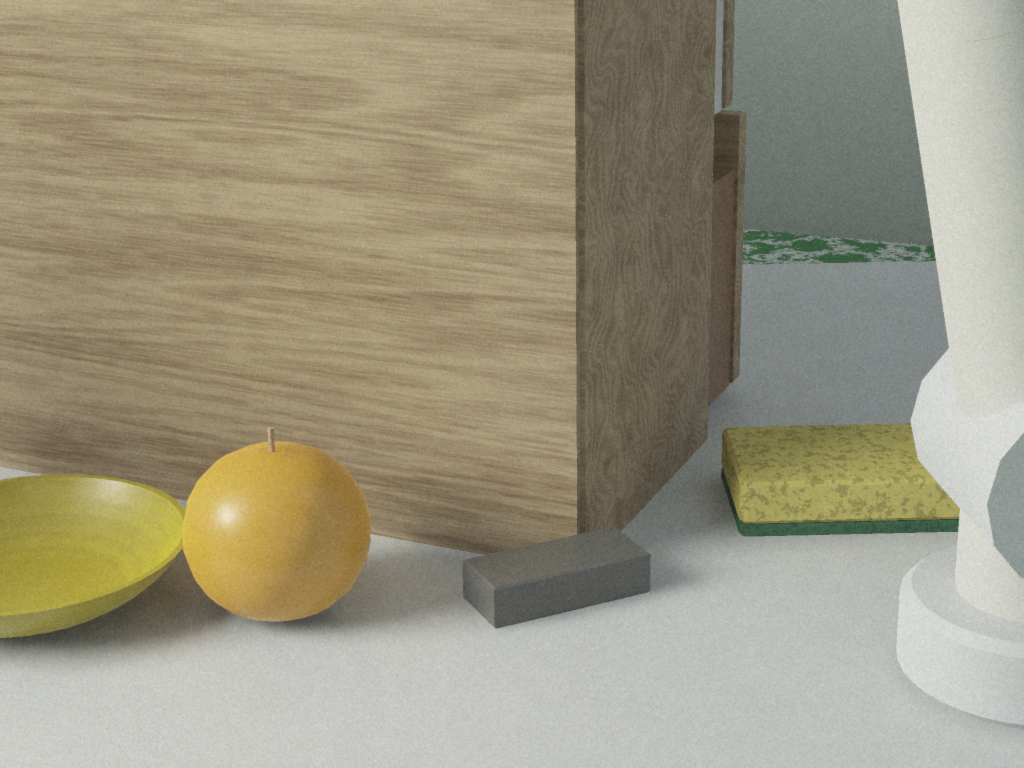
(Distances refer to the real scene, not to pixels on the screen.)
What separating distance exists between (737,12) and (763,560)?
311.0 centimetres

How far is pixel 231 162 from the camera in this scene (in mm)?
819

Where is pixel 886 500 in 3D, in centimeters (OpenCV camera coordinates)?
(16.9, 5.3, 83.8)

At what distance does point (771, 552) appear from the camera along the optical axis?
828mm

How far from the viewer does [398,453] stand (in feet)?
2.732

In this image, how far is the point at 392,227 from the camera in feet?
2.611

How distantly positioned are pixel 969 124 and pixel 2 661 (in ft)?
1.402

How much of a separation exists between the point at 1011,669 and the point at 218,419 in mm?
384

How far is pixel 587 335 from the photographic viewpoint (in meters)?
0.780

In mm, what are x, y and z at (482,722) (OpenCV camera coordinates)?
(-11, 127, 695)

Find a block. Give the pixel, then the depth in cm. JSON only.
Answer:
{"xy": [555, 576], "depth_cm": 76.8}

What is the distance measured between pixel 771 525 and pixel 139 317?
0.308 meters

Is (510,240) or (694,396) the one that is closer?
(510,240)

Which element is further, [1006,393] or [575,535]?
[575,535]

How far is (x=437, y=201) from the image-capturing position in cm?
78.3

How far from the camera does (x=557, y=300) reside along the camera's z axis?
2.540 ft

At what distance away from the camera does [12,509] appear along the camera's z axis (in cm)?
84.5

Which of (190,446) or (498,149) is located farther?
(190,446)
